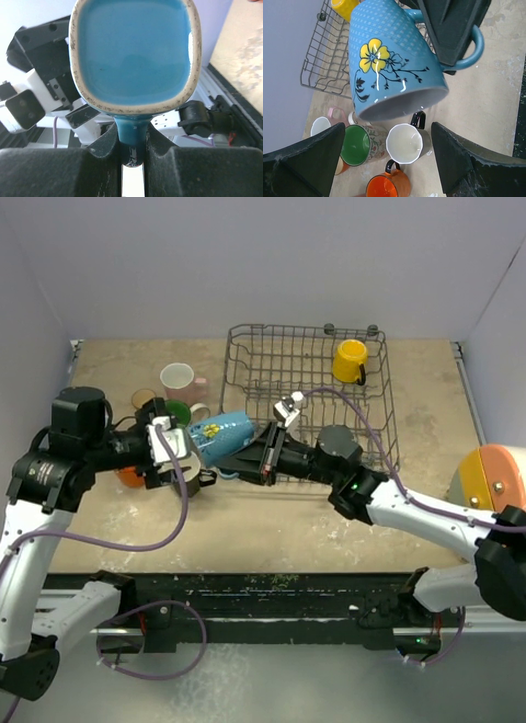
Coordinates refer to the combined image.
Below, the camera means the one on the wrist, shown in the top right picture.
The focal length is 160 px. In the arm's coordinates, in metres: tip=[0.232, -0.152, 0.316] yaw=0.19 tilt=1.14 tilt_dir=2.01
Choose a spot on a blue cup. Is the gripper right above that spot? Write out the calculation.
Blue cup: pixel (390, 61)
Where the gripper would land: (447, 135)
Gap right in the image ≈ 0.027 m, after correcting for the viewing angle (in raw pixels, the point is left of the landing spot)
Gap up in the image ≈ 0.040 m
Image right, in the arm's axes = (cos(yaw), sin(yaw)) = (cos(0.19), sin(0.19)) = (0.982, 0.189)
Image up, in the arm's axes = (-sin(yaw), cos(yaw)) = (-0.189, 0.982)
Move = gap right · image right + gap up · image up = 0.027 · (0.982, 0.189) + 0.040 · (-0.189, 0.982) = (0.019, 0.044) m
New position = tip + move = (0.232, -0.152) + (0.019, 0.044) = (0.251, -0.108) m
Length of the move = √(0.019² + 0.044²) = 0.048 m
Lined up (within 0.02 m)? 0.048 ≥ 0.02, so no
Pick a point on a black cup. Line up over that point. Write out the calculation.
Black cup: pixel (404, 143)
Where the gripper would land: (447, 135)
Gap right in the image ≈ -0.101 m
Gap up in the image ≈ -0.021 m
Image right, in the arm's axes = (cos(yaw), sin(yaw)) = (cos(0.19), sin(0.19)) = (0.982, 0.189)
Image up, in the arm's axes = (-sin(yaw), cos(yaw)) = (-0.189, 0.982)
Move = gap right · image right + gap up · image up = -0.101 · (0.982, 0.189) + (-0.021) · (-0.189, 0.982) = (-0.095, -0.040) m
New position = tip + move = (0.232, -0.152) + (-0.095, -0.040) = (0.137, -0.192) m
Length of the move = √((-0.095)² + (-0.040)²) = 0.103 m
Lined up to begin with (within 0.02 m)? 0.103 ≥ 0.02, so no
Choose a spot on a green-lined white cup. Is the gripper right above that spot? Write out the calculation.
Green-lined white cup: pixel (355, 144)
Where the gripper would land: (447, 135)
Gap right in the image ≈ -0.253 m
Gap up in the image ≈ -0.026 m
Image right, in the arm's axes = (cos(yaw), sin(yaw)) = (cos(0.19), sin(0.19)) = (0.982, 0.189)
Image up, in the arm's axes = (-sin(yaw), cos(yaw)) = (-0.189, 0.982)
Move = gap right · image right + gap up · image up = -0.253 · (0.982, 0.189) + (-0.026) · (-0.189, 0.982) = (-0.244, -0.073) m
New position = tip + move = (0.232, -0.152) + (-0.244, -0.073) = (-0.012, -0.225) m
Length of the move = √((-0.244)² + (-0.073)²) = 0.255 m
Lined up (within 0.02 m)? 0.255 ≥ 0.02, so no
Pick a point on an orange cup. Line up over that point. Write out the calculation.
Orange cup: pixel (382, 191)
Where the gripper would land: (447, 135)
Gap right in the image ≈ -0.177 m
Gap up in the image ≈ -0.146 m
Image right, in the arm's axes = (cos(yaw), sin(yaw)) = (cos(0.19), sin(0.19)) = (0.982, 0.189)
Image up, in the arm's axes = (-sin(yaw), cos(yaw)) = (-0.189, 0.982)
Move = gap right · image right + gap up · image up = -0.177 · (0.982, 0.189) + (-0.146) · (-0.189, 0.982) = (-0.146, -0.177) m
New position = tip + move = (0.232, -0.152) + (-0.146, -0.177) = (0.086, -0.329) m
Length of the move = √((-0.146)² + (-0.177)²) = 0.229 m
Lined up to begin with (within 0.02 m)? 0.229 ≥ 0.02, so no
